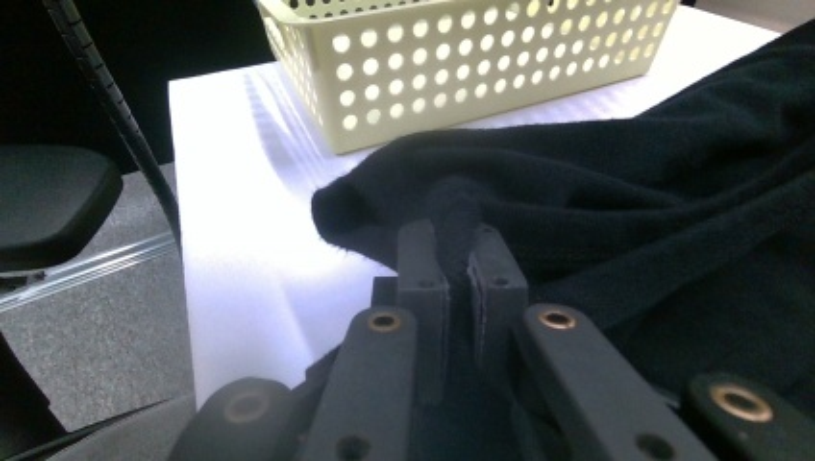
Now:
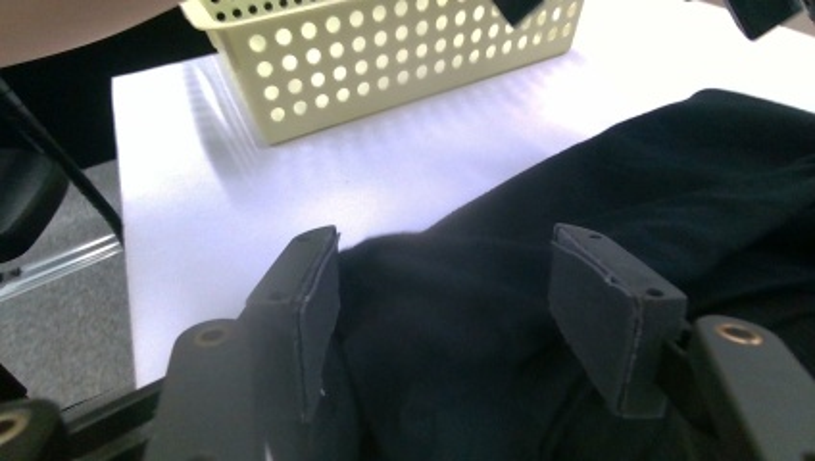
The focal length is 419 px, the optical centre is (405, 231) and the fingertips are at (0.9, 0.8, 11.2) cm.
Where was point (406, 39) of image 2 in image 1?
[490, 49]
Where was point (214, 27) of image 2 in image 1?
[299, 22]
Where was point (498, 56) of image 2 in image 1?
[578, 74]
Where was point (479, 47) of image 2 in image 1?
[561, 63]
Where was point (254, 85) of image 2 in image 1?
[331, 89]
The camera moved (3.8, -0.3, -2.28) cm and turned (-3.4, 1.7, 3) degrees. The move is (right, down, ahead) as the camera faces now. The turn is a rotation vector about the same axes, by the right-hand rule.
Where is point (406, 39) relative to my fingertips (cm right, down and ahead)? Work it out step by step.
Same point in image 1: (490, 49)
Lens distortion: small
With the camera's turn undone = (490, 49) rotated by (3.4, -1.7, -3) degrees = (469, 16)
Parallax in x = 469 - 406 = 63 px
Pixels from centre = 469 - 405 = 64 px
Depth = (focal length * move right - pixels from centre * move ahead) / parallax = (419 * 3.8 - 64 * (-2.28)) / 63 = (1592.2 - (-145.92)) / 63 = 1738.12 / 63 = 27.6 cm
Right of the camera ≈ 0.1 cm
Down from the camera ≈ -12.8 cm
Offset = (right, down, depth) - fingertips = (0.1, -12.8, 27.6) - (0.9, 0.8, 11.2) = (-0.8, -13.6, 16.4) cm
Between the fingers? no
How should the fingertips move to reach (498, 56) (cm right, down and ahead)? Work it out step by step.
Same point in image 1: (578, 74)
Lens distortion: small
With the camera's turn undone = (578, 74) rotated by (3.4, -1.7, -3) degrees = (559, 38)
Parallax in x = 559 - 498 = 61 px
Pixels from centre = 559 - 405 = 154 px
Depth = (focal length * move right - pixels from centre * move ahead) / parallax = (419 * 3.8 - 154 * (-2.28)) / 61 = (1592.2 - (-351.12)) / 61 = 1943.32 / 61 = 31.9 cm
Right of the camera = (x - centre x) * depth / focal length = (498 - 405) * 31.9 / 419 = 7.1 cm
Down from the camera = (y - centre y) * depth / focal length = (56 - 231) * 31.9 / 419 = -13.3 cm
Offset = (right, down, depth) - fingertips = (7.1, -13.3, 31.9) - (0.9, 0.8, 11.2) = (6.2, -14.1, 20.7) cm
Between the fingers? no
